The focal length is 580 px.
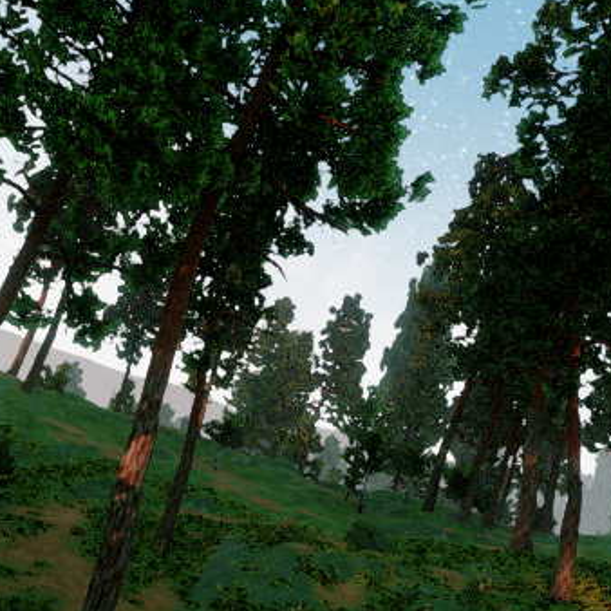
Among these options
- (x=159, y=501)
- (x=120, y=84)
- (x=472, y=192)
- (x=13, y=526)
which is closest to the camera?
(x=120, y=84)

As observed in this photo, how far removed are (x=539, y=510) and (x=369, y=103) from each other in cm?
6512

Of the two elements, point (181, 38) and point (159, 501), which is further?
point (159, 501)

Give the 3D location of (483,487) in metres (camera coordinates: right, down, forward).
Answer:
(14.23, 15.12, 49.03)

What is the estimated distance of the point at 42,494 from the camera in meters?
28.7

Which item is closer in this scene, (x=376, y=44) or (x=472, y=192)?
(x=376, y=44)

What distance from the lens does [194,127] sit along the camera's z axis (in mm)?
15292

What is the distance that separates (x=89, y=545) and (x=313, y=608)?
10639mm

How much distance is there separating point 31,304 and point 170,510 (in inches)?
523

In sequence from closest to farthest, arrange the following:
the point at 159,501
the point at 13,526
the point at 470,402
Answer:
the point at 13,526 < the point at 159,501 < the point at 470,402

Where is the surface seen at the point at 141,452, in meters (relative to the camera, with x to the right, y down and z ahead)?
(-4.04, 3.62, 13.51)

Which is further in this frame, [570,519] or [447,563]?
[447,563]

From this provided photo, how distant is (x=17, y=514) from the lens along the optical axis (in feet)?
81.1

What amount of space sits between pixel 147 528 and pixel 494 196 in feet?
147

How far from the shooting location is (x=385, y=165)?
643 inches

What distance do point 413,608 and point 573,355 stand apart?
1384cm

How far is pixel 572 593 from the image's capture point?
2519 centimetres

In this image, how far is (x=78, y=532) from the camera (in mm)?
24917

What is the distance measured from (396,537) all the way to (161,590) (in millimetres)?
19617

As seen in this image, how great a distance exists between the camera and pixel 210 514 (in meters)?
34.3

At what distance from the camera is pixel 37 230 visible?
15309 mm

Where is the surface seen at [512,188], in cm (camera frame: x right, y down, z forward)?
(1883, -1067, 5813)

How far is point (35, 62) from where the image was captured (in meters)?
14.1
